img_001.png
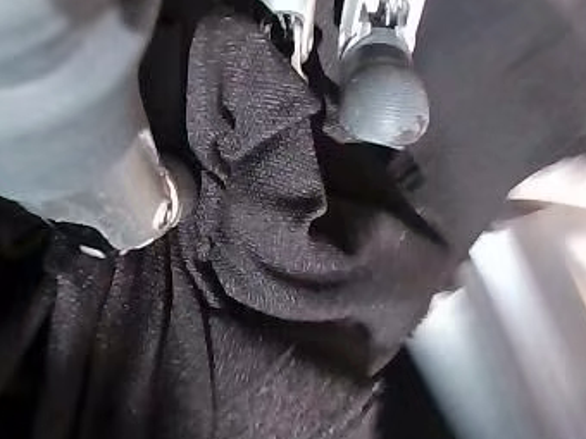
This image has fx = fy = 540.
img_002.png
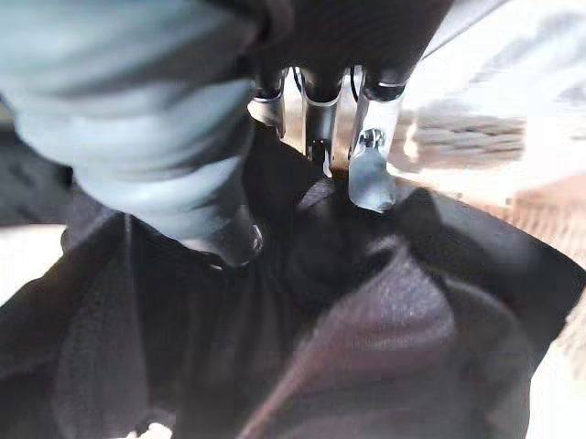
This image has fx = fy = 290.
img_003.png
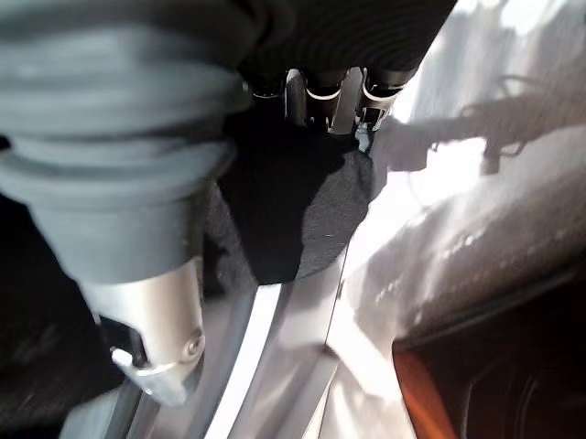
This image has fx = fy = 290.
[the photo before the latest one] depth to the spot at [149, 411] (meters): 0.099
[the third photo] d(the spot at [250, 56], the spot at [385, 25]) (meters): 0.032
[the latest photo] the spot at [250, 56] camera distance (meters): 0.068
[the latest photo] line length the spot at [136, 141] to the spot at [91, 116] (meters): 0.007
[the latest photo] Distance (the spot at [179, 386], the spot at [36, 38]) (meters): 0.080
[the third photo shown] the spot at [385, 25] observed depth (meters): 0.067
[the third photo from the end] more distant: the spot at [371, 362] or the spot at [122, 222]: spot at [371, 362]
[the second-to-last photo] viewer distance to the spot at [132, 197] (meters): 0.072
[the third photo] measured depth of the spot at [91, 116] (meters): 0.043
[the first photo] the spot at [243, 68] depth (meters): 0.100
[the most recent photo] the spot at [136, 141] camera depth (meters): 0.048
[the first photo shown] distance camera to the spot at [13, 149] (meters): 0.061
